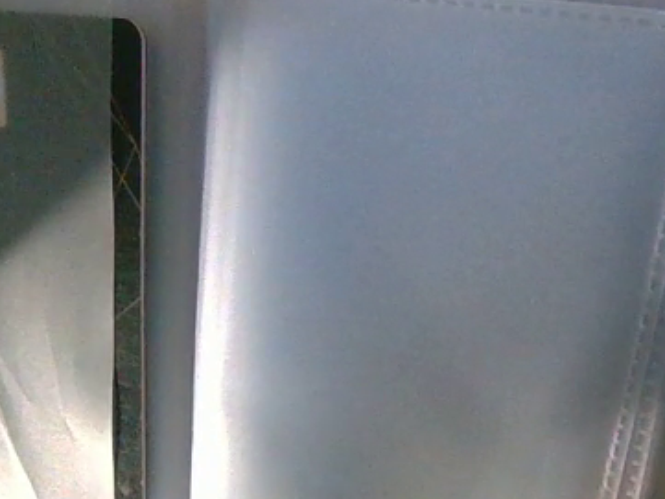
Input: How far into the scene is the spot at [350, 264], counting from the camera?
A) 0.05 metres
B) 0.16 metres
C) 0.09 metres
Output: C) 0.09 metres
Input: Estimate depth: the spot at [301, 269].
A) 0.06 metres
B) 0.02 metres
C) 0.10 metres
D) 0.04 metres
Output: C) 0.10 metres
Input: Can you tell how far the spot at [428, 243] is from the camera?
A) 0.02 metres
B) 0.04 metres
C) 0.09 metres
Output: C) 0.09 metres
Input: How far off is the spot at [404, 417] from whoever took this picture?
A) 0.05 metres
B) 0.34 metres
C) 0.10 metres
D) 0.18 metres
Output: C) 0.10 metres
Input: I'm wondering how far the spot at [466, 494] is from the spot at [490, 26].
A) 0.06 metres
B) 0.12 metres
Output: A) 0.06 metres
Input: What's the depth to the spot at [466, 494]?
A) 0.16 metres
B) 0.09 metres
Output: B) 0.09 metres
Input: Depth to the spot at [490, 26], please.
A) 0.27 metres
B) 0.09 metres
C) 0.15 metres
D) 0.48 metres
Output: B) 0.09 metres
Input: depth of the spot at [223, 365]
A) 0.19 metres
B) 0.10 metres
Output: B) 0.10 metres
